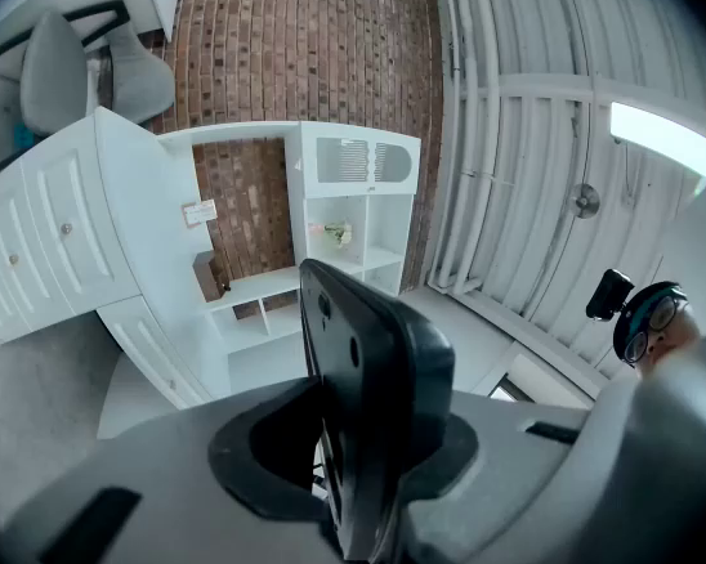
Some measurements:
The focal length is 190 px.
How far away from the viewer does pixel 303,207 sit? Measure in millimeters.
769
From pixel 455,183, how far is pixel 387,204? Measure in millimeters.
740
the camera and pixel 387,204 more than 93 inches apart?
no
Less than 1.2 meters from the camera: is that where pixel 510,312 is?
no
